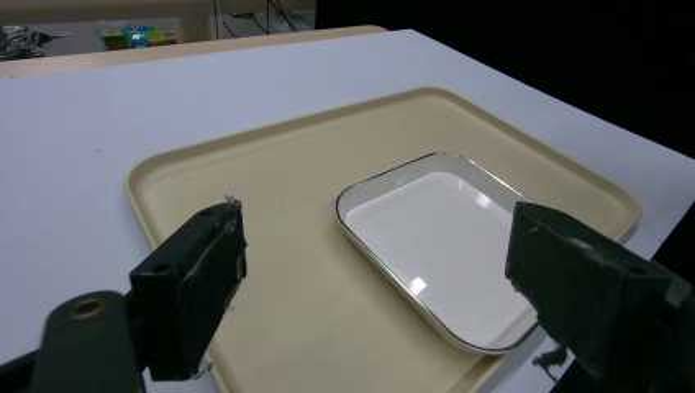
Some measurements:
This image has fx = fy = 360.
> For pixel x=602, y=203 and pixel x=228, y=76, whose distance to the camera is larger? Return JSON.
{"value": "pixel x=228, y=76"}
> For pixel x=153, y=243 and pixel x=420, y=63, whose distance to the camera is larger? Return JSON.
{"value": "pixel x=420, y=63"}
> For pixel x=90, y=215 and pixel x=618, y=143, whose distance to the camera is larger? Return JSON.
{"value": "pixel x=618, y=143"}
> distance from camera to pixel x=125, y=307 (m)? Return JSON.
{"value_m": 0.061}
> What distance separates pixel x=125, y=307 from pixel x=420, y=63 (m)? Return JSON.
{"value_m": 0.552}
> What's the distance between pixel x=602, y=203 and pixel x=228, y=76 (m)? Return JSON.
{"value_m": 0.414}
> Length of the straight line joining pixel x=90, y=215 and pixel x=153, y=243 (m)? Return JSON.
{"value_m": 0.061}
